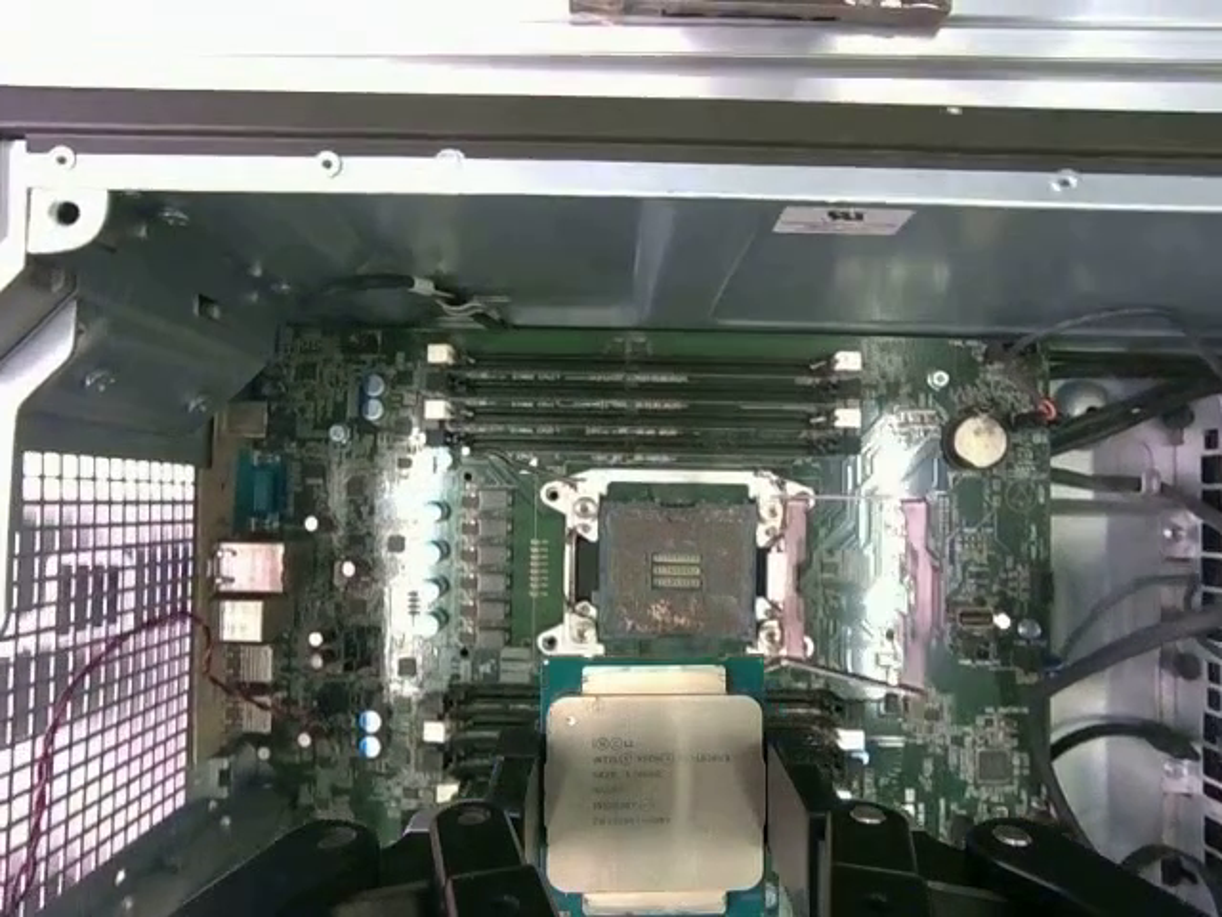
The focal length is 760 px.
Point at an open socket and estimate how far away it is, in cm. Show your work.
Location: (671, 566)
Endpoints: (563, 561), (798, 566)
Apparent span = sqrt((798 - 563)^2 + (566 - 561)^2) = 235 px
Actual span ≈ 8.8 cm
Depth = focal length * actual span / apparent span = 760 * 8.8 / 235 = 28.5 cm
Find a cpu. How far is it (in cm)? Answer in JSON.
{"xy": [648, 784], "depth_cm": 14.3}
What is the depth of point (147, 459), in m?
0.225
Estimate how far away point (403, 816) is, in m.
0.280
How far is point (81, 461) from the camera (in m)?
0.196
